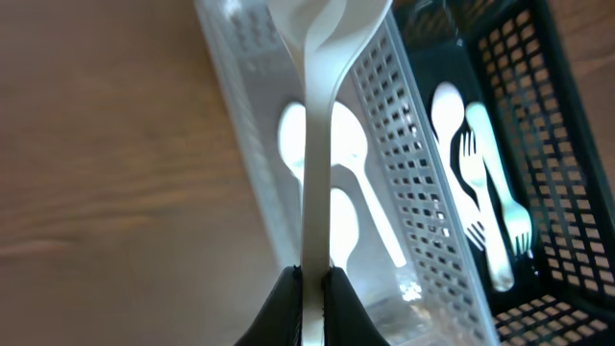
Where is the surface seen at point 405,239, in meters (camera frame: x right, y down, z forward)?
(0.093, 0.064, 0.301)

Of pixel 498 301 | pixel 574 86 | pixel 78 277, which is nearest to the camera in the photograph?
pixel 574 86

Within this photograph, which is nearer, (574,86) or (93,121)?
(574,86)

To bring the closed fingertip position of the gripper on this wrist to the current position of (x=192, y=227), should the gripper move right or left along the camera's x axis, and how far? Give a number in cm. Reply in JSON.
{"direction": "left", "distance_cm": 10.6}

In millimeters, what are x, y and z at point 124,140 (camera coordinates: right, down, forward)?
(-168, -30, 279)

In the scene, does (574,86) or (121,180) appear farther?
(121,180)

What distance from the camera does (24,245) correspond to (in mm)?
269

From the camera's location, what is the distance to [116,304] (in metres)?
0.276

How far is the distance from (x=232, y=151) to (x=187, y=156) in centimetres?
4.0

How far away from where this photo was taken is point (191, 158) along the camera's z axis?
28.5cm

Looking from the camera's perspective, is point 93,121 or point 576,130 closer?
point 576,130

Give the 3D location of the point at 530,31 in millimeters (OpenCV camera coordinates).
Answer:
(177, -114, 248)

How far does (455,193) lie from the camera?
0.300m

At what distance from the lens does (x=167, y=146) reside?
0.930 feet

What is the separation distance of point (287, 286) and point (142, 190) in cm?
25.0

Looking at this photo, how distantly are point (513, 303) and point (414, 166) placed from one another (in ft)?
0.600

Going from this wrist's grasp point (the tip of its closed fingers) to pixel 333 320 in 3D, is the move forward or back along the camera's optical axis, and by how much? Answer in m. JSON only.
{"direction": "back", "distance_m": 0.034}

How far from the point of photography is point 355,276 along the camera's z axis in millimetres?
296

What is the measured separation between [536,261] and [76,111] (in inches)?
17.95

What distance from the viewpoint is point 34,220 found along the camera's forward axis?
0.887 feet

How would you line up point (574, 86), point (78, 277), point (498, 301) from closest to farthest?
point (574, 86) → point (78, 277) → point (498, 301)

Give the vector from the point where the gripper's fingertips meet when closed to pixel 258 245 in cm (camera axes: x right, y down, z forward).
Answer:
(-4.7, 3.3, 19.5)

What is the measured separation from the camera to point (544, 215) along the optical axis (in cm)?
28.7

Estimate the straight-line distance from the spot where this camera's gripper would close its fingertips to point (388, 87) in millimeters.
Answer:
187

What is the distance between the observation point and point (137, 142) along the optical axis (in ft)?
0.921

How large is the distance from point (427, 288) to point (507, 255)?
89 millimetres

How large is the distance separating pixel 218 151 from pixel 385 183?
0.160m
